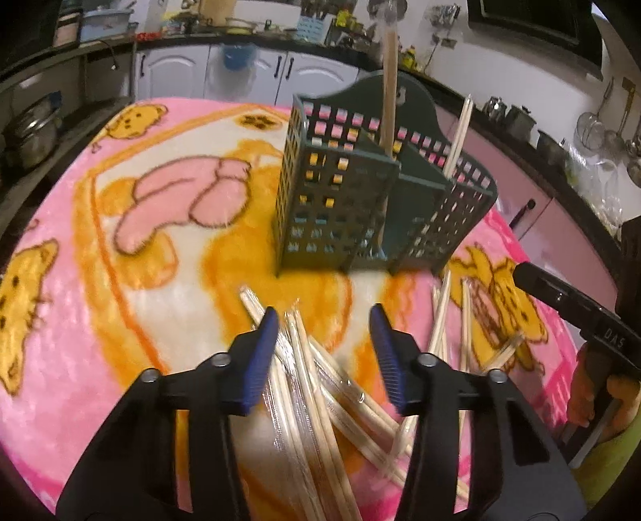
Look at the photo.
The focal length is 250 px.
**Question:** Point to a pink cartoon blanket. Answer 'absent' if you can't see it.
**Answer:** column 119, row 321

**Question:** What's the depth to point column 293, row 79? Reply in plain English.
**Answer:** The z-distance from the camera to point column 293, row 79 is 107.4 cm.

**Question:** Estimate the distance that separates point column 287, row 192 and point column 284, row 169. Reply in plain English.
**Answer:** The segment joining point column 287, row 192 and point column 284, row 169 has a length of 3.2 cm.

